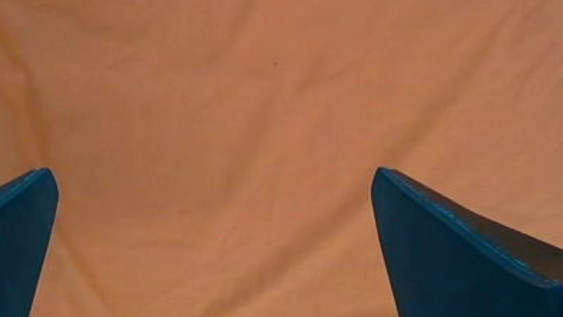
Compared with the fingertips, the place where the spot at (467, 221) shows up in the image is lower.
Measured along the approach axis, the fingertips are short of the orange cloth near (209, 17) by 180 mm.
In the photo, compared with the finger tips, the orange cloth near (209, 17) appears higher.
